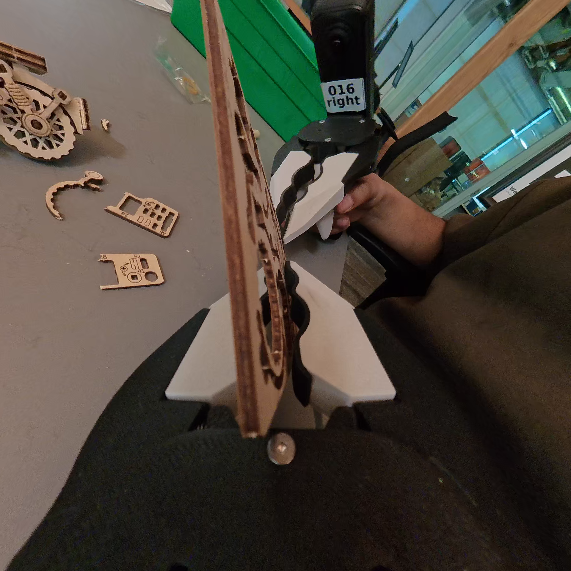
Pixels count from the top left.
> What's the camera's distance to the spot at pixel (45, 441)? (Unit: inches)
around 3.6 inches
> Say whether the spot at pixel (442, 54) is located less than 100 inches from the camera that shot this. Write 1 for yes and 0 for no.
0
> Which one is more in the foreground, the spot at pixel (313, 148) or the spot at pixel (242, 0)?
the spot at pixel (313, 148)
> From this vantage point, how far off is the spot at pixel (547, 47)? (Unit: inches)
around 139.5 inches
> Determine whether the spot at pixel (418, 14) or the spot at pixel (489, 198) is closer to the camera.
the spot at pixel (489, 198)
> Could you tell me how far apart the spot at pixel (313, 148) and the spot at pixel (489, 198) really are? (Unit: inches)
around 26.2 inches
